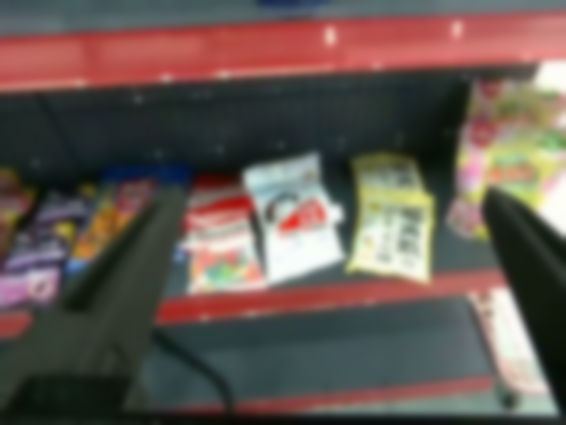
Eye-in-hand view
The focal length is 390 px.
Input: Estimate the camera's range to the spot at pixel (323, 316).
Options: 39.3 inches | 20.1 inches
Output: 39.3 inches
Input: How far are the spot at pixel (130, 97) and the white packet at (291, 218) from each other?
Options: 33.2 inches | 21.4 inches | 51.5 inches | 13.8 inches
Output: 13.8 inches
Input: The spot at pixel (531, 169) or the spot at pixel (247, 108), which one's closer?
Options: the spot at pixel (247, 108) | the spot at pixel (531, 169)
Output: the spot at pixel (531, 169)
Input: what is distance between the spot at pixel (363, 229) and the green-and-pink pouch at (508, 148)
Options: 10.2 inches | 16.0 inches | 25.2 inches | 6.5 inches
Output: 10.2 inches
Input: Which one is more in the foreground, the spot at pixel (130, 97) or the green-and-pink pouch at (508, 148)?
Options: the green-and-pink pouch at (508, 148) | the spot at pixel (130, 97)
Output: the green-and-pink pouch at (508, 148)
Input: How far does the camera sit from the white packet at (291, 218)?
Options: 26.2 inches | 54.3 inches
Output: 26.2 inches
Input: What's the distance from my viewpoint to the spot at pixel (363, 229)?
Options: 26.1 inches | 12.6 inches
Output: 26.1 inches
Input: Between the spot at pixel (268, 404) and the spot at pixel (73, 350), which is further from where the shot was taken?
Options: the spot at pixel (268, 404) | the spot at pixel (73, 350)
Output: the spot at pixel (268, 404)
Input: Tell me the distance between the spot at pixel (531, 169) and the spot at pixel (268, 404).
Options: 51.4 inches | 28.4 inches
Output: 28.4 inches
